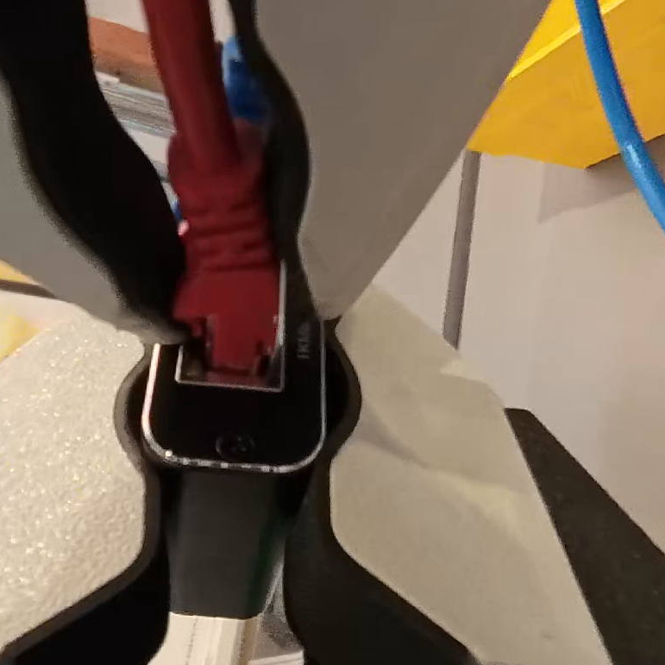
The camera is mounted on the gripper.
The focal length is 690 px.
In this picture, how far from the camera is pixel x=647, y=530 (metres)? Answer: Roughly 0.327 m.
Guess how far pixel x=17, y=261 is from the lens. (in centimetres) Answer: Roughly 6.2 cm.
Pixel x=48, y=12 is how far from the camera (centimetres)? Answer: Roughly 5.0 cm.
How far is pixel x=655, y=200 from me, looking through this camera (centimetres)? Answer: Roughly 20.7 cm.
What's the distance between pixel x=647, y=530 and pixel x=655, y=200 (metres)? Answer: Roughly 0.178 m.
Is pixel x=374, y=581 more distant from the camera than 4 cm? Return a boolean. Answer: True
